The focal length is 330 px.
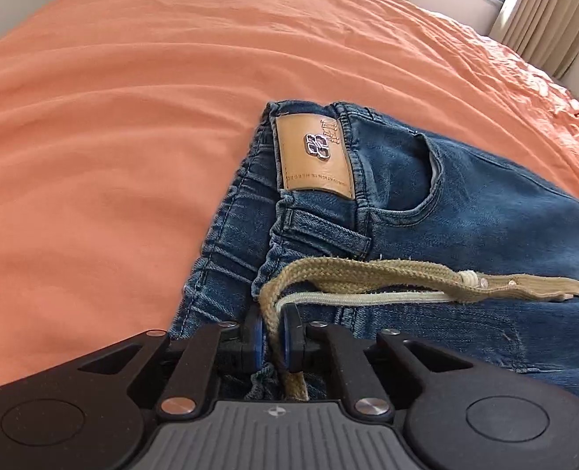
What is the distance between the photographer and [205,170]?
181 millimetres

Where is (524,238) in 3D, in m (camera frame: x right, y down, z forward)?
(0.202, 0.003, 0.229)

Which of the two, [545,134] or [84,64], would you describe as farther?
[545,134]

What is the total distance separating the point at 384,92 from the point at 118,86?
0.804ft

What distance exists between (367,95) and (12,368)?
0.330 meters

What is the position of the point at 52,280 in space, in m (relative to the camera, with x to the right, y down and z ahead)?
(-0.106, 0.021, 0.118)

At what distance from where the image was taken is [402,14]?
0.519m

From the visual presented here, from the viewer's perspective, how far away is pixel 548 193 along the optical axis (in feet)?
0.946

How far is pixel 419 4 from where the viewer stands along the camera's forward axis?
1227 millimetres

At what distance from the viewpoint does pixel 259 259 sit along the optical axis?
15.4 centimetres

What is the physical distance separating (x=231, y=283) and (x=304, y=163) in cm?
8.2

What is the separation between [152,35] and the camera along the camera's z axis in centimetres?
25.2

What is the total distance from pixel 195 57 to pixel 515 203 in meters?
0.315

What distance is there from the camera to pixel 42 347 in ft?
0.334

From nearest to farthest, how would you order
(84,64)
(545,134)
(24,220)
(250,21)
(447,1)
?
(24,220), (84,64), (250,21), (545,134), (447,1)

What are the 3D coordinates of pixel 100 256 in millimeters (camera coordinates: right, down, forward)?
(-86, 10, 132)

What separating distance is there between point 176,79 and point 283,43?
12.9 centimetres

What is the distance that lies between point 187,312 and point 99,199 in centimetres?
7.7

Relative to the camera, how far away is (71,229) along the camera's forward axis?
5.25 inches

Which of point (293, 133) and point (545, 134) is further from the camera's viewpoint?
point (545, 134)

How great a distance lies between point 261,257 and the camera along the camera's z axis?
0.155 m

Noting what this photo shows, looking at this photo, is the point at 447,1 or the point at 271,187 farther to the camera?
the point at 447,1

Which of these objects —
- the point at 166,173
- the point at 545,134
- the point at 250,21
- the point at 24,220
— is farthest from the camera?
the point at 545,134
